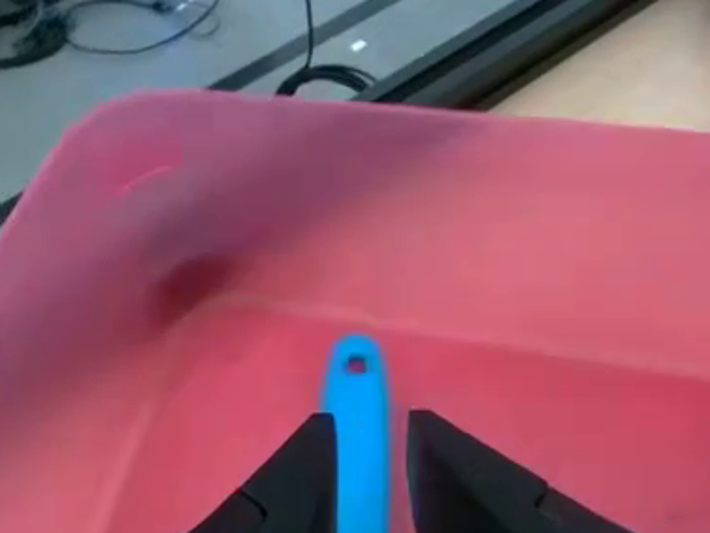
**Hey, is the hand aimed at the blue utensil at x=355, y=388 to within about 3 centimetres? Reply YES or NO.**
YES

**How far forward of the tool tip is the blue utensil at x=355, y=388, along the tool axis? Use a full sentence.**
Measured along the approach axis, the fingertips are short of the blue utensil at x=355, y=388 by 40 millimetres.

